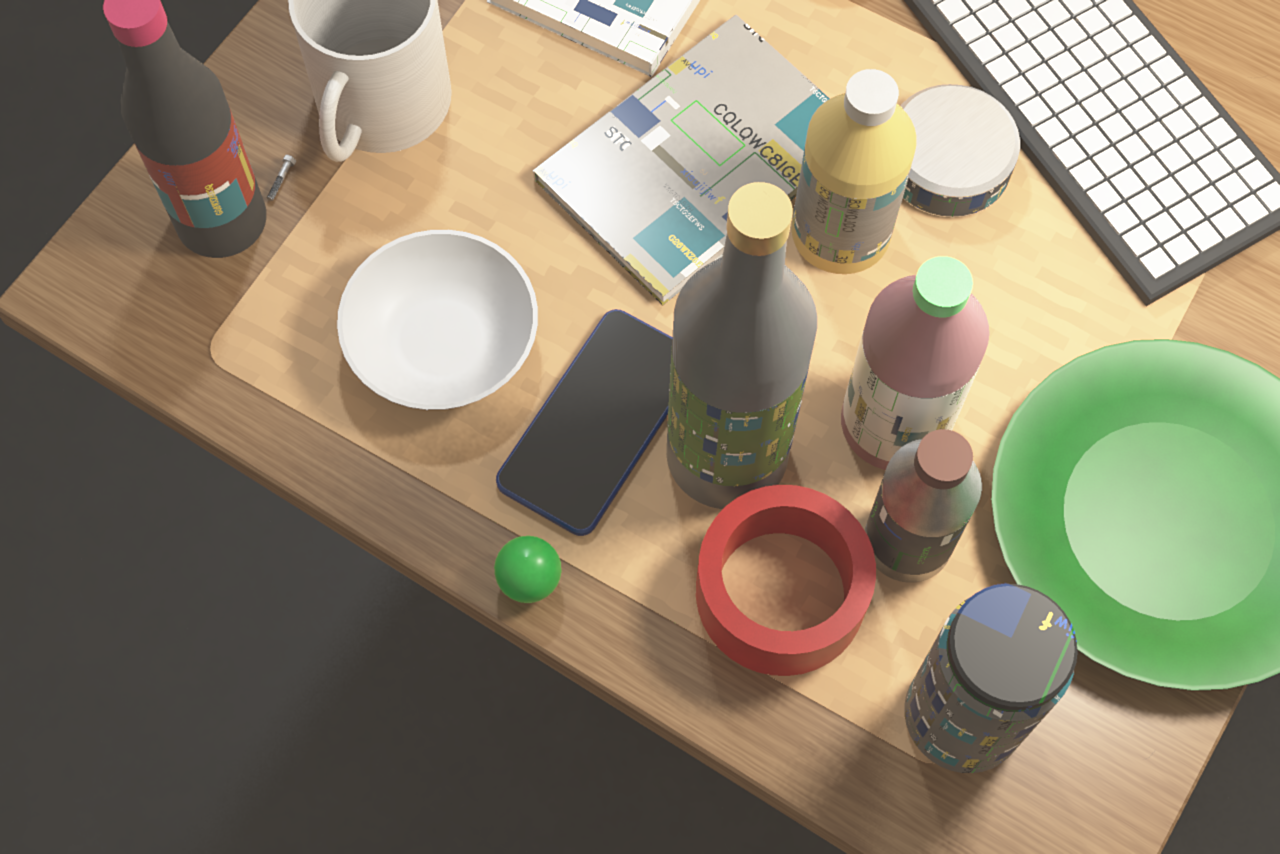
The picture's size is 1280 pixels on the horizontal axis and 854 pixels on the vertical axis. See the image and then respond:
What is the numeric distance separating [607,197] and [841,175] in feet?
0.584

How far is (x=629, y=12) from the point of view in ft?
4.018

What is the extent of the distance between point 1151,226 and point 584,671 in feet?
1.527

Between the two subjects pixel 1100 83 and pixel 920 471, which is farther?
pixel 1100 83

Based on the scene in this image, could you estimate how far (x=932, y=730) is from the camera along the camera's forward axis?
996 millimetres

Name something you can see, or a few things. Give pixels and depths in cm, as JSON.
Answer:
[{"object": "mug", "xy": [376, 85], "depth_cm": 112.8}]

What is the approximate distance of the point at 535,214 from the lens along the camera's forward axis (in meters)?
1.183

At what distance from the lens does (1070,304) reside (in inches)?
45.65

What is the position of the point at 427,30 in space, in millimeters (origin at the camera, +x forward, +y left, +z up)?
(1115, 132, 246)

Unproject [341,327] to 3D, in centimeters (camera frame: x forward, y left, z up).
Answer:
(111.4, 18.5, 6.2)

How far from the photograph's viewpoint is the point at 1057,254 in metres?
1.174

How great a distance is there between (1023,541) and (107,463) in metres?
1.323

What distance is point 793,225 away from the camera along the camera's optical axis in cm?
116.7

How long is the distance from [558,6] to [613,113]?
9.1 centimetres

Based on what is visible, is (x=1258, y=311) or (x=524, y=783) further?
(x=524, y=783)

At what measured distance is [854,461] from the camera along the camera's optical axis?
3.662ft

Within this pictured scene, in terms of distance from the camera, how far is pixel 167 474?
2087 millimetres

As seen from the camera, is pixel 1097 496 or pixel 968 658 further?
pixel 1097 496
